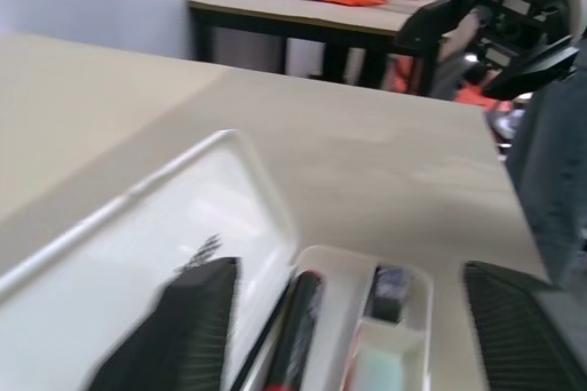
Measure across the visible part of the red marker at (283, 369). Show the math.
Physical span ≈ 1.5 cm
Edge pixels: (270, 366), (302, 375)
Span in pixels = √((302 - 270)² + (375 - 366)²) = 33 px
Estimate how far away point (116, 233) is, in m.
0.166
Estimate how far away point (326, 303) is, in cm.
25.8
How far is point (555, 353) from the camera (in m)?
0.066
